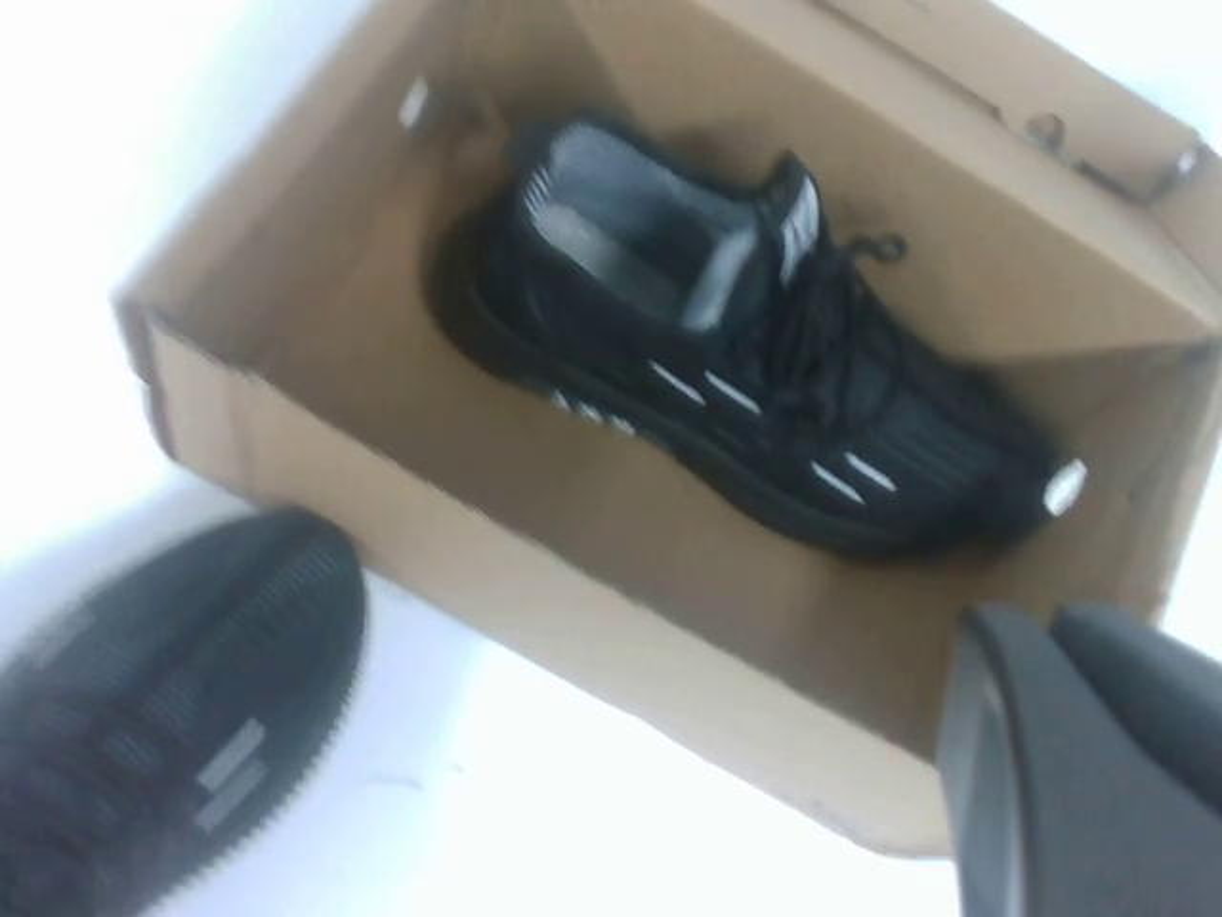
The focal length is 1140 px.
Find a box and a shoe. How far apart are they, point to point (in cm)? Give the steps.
Box: at (1062, 268), depth ≈ 43.2 cm
Shoe: at (172, 705), depth ≈ 34.1 cm
Gap in the image plane ≈ 33.2 cm
Depth gap = 43.2 − 34.1 = 9.1 cm
Straight-line distance = √(gap in the image plane² + depth gap²) = √(33.2² + 9.1²) = 34.4 cm
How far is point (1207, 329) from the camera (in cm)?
42.4
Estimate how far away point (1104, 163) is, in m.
0.583
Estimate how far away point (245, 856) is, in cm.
38.8
